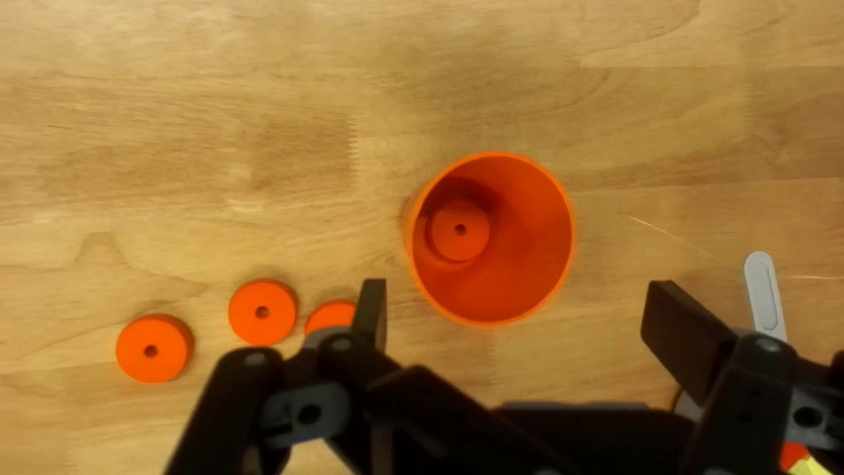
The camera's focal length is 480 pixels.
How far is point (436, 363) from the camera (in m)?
0.30
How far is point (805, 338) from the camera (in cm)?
36.1
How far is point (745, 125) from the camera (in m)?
0.33
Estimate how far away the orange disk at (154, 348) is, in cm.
26.5
